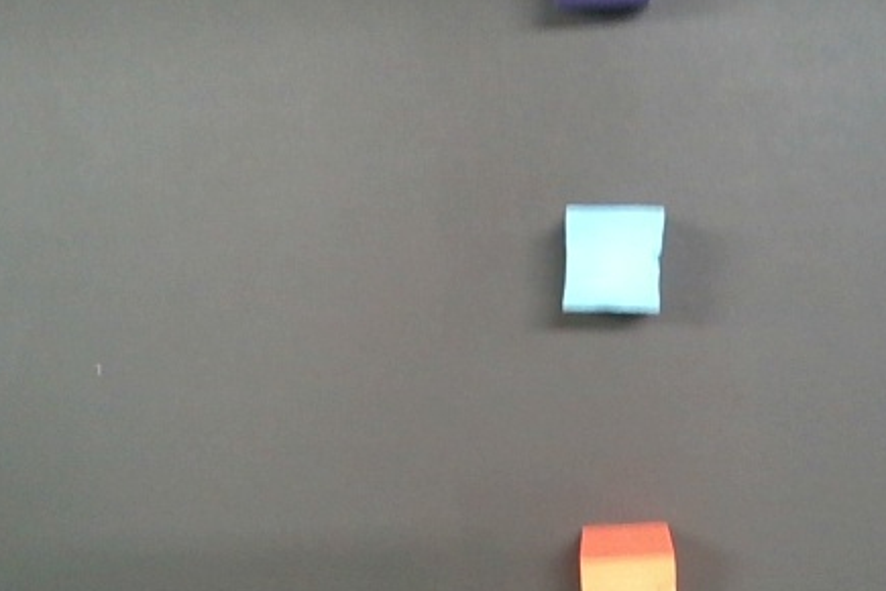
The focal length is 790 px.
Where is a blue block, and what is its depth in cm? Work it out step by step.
Location: (616, 239)
Edges: (611, 311), (614, 205)
Apparent span = √((614 − 611)² + (311 − 205)²) = 106 px
Real span ≈ 6.5 cm
Distance = focal length × real span / apparent span = 790 × 6.5 / 106 = 48.4 cm
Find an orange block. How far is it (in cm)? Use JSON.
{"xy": [628, 559], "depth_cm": 50.9}
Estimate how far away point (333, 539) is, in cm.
58.5
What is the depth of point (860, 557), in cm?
54.6
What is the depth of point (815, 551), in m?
0.549
